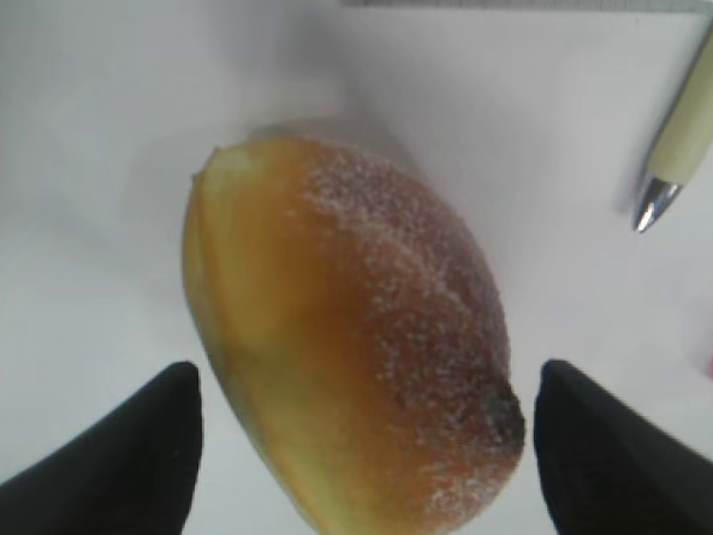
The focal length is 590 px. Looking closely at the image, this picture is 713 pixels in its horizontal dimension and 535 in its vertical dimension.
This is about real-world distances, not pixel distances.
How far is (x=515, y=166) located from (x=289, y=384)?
8.3 centimetres

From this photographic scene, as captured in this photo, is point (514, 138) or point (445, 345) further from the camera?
point (514, 138)

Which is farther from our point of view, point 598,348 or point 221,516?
point 221,516

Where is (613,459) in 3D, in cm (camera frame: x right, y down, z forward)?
(3.8, 2.8, 8.9)

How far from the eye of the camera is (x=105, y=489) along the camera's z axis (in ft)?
0.261

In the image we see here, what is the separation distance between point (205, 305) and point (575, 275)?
11.3 cm

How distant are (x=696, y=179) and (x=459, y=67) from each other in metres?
0.076

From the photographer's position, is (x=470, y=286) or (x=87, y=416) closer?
(x=470, y=286)

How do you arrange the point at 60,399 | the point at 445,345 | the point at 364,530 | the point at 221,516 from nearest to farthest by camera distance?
1. the point at 445,345
2. the point at 364,530
3. the point at 60,399
4. the point at 221,516

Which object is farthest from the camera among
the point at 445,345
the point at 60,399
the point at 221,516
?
the point at 221,516

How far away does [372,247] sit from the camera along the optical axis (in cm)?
10.3

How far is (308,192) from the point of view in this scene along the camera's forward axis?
0.103 metres

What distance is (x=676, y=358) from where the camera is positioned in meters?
0.198

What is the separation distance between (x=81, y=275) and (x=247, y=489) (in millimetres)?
99

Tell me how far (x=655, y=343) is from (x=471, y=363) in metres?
0.114

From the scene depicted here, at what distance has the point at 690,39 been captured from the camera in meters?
0.136

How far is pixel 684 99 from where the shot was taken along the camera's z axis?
0.141 meters

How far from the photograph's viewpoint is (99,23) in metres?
0.121

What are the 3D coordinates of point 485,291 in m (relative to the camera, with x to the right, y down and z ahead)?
(0.026, 0.005, 0.119)

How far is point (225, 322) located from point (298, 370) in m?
0.015

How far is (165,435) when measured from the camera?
100 mm

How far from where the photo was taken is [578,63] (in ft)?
0.449

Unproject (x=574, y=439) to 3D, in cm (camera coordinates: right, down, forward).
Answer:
(3.7, 2.9, 10.2)
